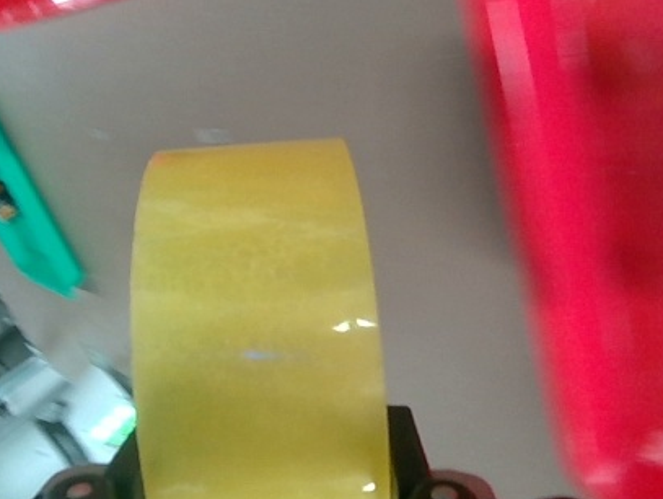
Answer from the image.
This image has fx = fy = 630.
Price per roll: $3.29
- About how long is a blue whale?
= A large adult blue whale can reach about 30 metres in length.
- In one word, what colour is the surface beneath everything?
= Grey
- I'd like the distance from the camera to the tray at (647, 189). I need it in centimetres. No need to be exact.
= 25
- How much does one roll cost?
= $3.29 per roll
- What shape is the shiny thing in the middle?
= It has a rounded, cylindrical shape, like a wide roll seen from its edge.
- Which one's further back, the spot at pixel (566, 69) or the spot at pixel (334, 494)?
= spot at pixel (566, 69)
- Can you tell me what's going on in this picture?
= A glossy yellow roll that looks like tape is in front of the camera, above a plain surface with red and green containers around it.
- Say which is more distant from the camera: the spot at pixel (610, 204) or the spot at pixel (245, 253).
= spot at pixel (610, 204)
